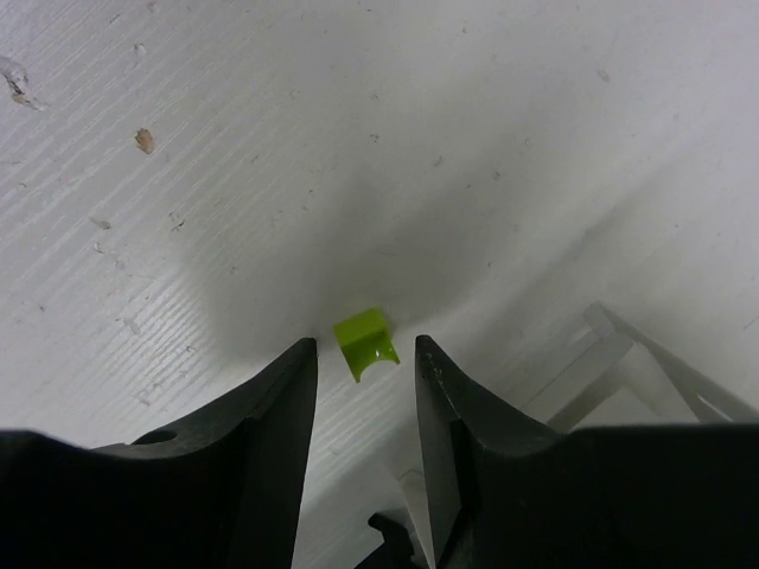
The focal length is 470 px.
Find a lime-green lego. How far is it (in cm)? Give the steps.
Pixel: (362, 334)
Opposite edges: (344, 354), (389, 333)
Apparent size = √((389 - 344)² + (354 - 333)²) = 50 px
True size ≈ 1.6 cm
Depth = focal length · true size / apparent size = 470 · 1.6 / 50 = 15.0 cm
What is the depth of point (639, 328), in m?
0.193
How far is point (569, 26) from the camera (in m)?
0.131
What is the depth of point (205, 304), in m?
0.136
